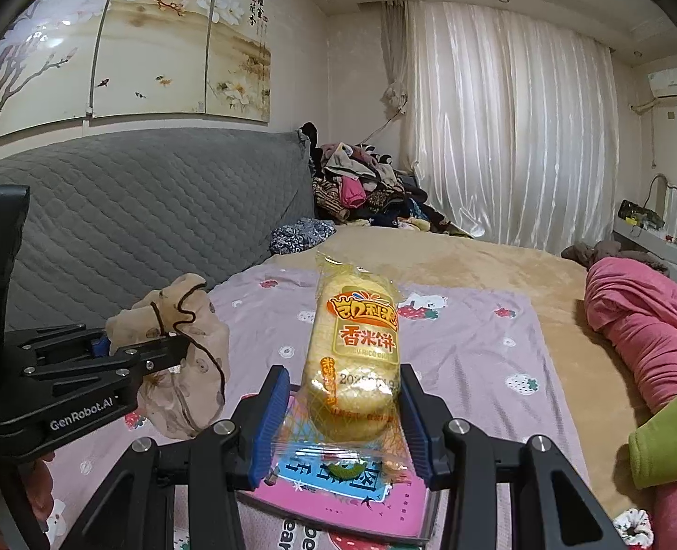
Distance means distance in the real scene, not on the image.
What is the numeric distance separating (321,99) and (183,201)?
2016 millimetres

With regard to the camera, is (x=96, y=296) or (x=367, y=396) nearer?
(x=367, y=396)

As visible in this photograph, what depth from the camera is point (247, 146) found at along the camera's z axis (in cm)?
122.2

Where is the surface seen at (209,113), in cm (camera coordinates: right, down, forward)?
(-62.1, -79.2, 112.8)

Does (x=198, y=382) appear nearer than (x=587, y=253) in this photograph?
Yes

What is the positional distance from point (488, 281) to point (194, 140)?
1239 millimetres

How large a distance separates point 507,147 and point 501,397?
2341 millimetres

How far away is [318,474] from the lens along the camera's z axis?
0.347 m

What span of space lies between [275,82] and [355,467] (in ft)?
6.807

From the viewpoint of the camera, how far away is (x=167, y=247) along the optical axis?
31.11 inches

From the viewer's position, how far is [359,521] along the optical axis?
271 mm

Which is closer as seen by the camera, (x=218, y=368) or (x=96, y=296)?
(x=218, y=368)

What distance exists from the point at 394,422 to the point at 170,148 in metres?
1.054

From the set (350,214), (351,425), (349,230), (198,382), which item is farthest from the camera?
(350,214)

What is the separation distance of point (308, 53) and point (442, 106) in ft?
3.995

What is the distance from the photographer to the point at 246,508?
0.940 ft

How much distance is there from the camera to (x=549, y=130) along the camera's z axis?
179.5 cm

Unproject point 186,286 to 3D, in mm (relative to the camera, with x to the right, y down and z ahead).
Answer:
(-98, 6, 166)

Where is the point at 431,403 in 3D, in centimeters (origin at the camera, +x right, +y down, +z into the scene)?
(3.0, 4.1, 8.1)

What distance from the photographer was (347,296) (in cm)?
12.6

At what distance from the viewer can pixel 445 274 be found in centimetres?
101.9

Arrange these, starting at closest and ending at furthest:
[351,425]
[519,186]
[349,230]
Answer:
[351,425] < [349,230] < [519,186]

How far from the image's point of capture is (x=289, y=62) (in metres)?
1.679
